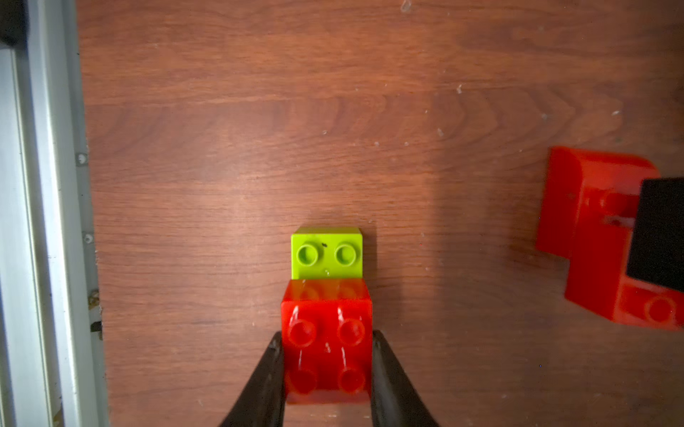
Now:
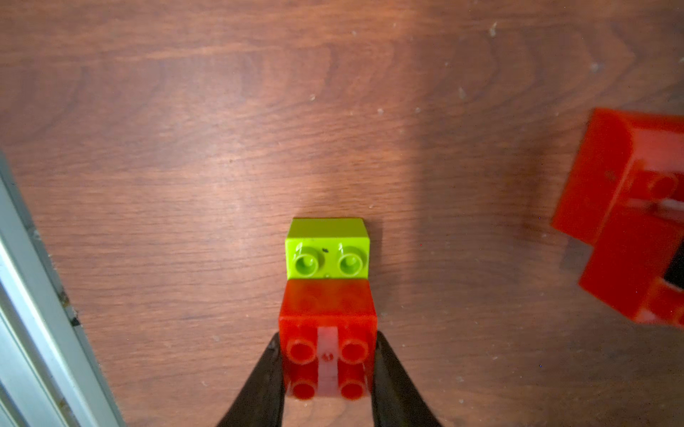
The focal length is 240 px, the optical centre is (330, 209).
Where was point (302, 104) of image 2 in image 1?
[317, 137]
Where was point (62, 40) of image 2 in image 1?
[154, 90]
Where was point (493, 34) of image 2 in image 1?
[459, 92]
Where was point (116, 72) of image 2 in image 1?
[185, 111]
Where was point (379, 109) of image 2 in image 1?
[376, 142]
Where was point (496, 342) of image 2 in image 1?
[501, 376]
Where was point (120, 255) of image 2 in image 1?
[153, 255]
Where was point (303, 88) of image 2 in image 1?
[318, 125]
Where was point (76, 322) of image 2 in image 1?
[95, 326]
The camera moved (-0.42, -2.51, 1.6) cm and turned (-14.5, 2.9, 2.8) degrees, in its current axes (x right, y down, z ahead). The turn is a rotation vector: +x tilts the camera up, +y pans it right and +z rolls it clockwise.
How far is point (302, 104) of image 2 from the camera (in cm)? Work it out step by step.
In image 1: (317, 137)
Lens distortion: small, but non-square pixels can throw off triangulation
Estimated depth ≈ 9.2 cm
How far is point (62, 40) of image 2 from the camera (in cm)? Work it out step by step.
In image 1: (154, 90)
Lens distortion: small, but non-square pixels can throw off triangulation
Estimated depth ≈ 8.5 cm
